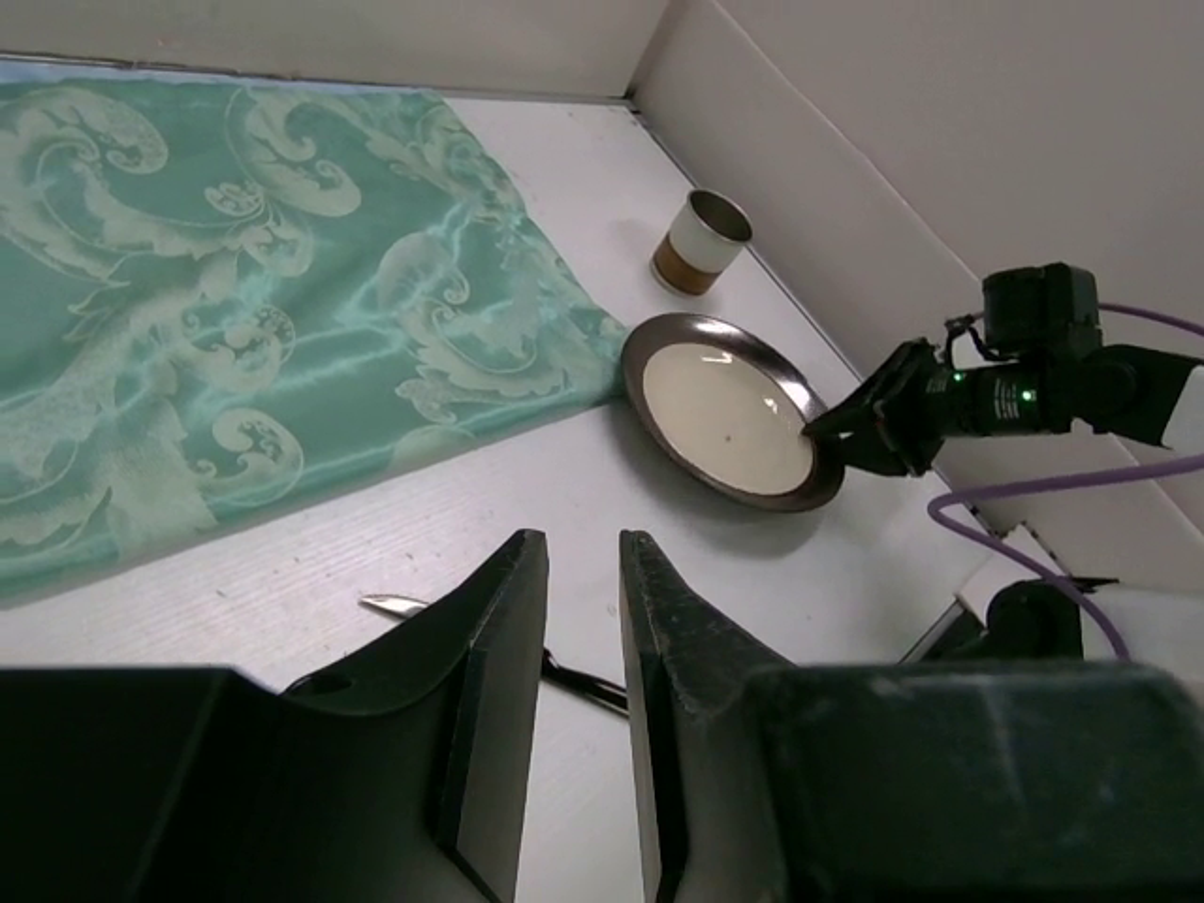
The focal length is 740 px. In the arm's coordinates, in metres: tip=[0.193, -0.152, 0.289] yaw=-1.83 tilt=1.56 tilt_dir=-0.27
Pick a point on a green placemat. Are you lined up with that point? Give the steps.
Green placemat: at (283, 296)
Where the gripper would land, going straight down: (327, 827)
Offset right in the image ≈ -0.103 m
Offset up in the image ≈ 0.326 m
Image right, in the arm's axes = (cos(yaw), sin(yaw)) = (cos(-1.83), sin(-1.83)) = (-0.256, -0.967)
Image up, in the arm's axes = (-sin(yaw), cos(yaw)) = (0.967, -0.256)
Move = offset right × image right + offset up × image up = -0.103 × (-0.256, -0.967) + 0.326 × (0.967, -0.256) = (0.342, 0.016) m
Goal = tip + move = (0.193, -0.152) + (0.342, 0.016) = (0.535, -0.136) m
Distance to move = √(0.342² + 0.016²) = 0.342 m
Lined up (within 0.02 m)? 0.342 ≥ 0.02, so no
